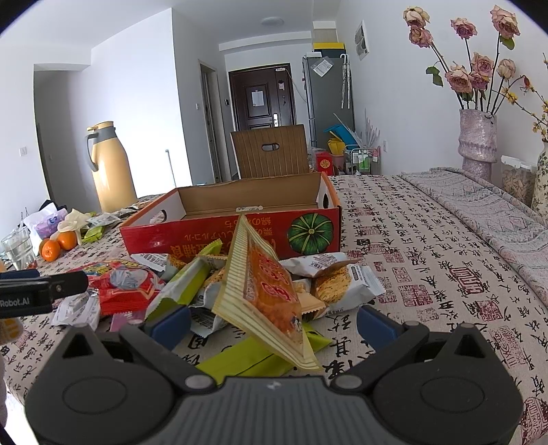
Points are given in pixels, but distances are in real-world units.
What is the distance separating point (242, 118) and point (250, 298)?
4956 millimetres

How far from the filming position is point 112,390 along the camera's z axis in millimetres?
44

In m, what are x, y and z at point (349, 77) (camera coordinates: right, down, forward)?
(0.890, -2.032, 2.461)

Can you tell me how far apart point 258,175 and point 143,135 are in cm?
220.9

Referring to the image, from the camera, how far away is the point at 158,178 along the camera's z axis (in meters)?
2.81

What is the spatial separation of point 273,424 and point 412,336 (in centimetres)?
5.5

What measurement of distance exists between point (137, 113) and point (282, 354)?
3285mm

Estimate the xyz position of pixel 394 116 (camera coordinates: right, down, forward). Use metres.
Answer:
(0.818, -0.895, 1.438)

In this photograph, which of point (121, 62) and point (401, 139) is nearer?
point (401, 139)

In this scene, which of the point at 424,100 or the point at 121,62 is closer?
the point at 424,100

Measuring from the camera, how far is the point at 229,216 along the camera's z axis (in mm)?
311

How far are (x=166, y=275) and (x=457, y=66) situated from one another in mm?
731

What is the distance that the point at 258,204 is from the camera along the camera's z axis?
536mm

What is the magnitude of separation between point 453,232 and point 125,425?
0.46 m

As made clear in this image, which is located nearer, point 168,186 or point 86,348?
point 86,348

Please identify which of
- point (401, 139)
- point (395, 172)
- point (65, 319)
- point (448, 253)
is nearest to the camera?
point (65, 319)

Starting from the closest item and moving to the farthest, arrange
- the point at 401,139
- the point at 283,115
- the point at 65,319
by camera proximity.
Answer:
the point at 65,319 < the point at 401,139 < the point at 283,115

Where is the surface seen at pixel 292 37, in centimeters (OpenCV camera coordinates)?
(30.0, -364.3, 331.0)

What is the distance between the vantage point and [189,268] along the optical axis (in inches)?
9.61

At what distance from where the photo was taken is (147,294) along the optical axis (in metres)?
0.23

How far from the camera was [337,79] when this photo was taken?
8.230 feet

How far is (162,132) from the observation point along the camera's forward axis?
100.26 inches

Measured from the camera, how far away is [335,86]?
100.71 inches
